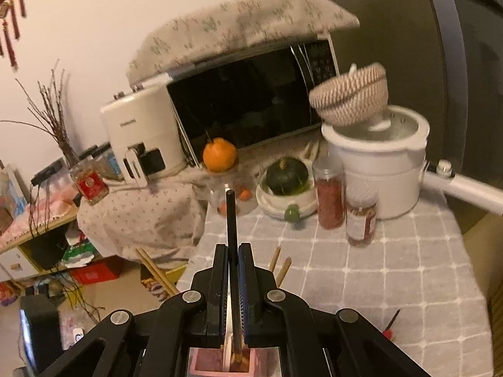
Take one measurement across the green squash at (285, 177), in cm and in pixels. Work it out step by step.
True span ≈ 9.6 cm
Edge pixels: (270, 189), (304, 164)
Apparent span = √((304 − 270)² + (189 − 164)²) = 42 px
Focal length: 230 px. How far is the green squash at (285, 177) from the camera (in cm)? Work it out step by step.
Distance from the camera = focal length × true span ÷ apparent span = 230 × 9.6 ÷ 42 = 52.6 cm
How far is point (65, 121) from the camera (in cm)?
80.0
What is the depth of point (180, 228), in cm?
73.6
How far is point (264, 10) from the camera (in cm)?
42.9
